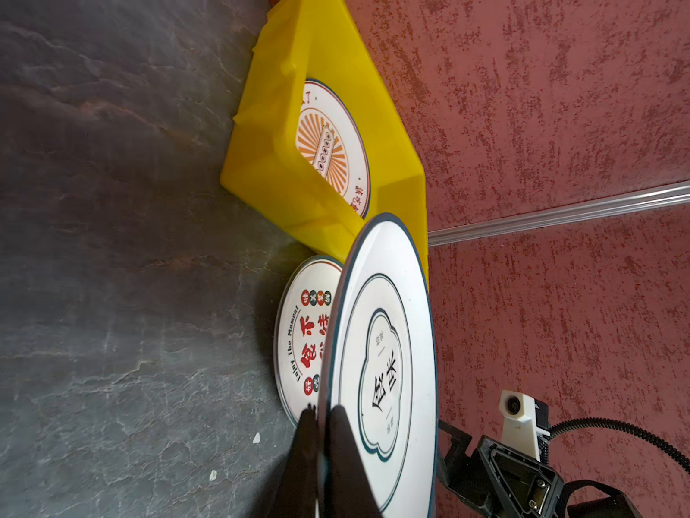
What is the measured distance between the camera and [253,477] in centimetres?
25.9

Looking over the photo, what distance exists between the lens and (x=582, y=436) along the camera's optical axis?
67.2 centimetres

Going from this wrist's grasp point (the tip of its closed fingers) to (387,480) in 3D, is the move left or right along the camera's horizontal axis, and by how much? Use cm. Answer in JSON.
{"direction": "right", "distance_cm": 3.1}

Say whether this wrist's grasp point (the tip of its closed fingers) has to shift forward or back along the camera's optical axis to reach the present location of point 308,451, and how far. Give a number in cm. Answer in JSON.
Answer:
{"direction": "back", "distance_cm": 2.0}

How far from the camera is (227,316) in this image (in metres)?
0.258

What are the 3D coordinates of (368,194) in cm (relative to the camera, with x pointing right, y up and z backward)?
(3.3, 9.0, -43.7)

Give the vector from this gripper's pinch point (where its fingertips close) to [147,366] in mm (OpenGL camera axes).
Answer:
(-131, -20, -100)

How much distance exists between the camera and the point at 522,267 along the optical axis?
840 mm

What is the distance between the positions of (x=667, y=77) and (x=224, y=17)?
2.116 feet

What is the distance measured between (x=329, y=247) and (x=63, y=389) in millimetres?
264

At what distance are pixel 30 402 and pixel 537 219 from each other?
0.996 meters

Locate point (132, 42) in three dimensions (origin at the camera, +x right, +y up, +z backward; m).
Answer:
(-0.167, 0.158, -0.213)

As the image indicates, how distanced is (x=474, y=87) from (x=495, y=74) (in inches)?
1.28

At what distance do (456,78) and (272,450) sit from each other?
56.3 cm

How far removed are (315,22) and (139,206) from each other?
28.9 cm

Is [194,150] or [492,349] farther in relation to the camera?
[492,349]

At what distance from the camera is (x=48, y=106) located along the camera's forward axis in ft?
0.541

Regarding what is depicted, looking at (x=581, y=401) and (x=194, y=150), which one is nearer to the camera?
(x=194, y=150)

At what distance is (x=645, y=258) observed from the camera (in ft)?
2.381

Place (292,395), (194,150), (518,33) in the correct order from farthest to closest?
(518,33) > (292,395) > (194,150)

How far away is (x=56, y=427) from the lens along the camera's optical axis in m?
0.150

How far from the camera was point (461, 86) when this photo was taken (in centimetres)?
50.8

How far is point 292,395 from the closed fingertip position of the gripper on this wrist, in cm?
23.2

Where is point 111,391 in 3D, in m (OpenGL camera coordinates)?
(-0.149, -0.079, -0.174)

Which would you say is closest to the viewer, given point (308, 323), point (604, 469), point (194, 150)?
point (194, 150)

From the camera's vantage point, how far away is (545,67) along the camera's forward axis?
47.5 cm
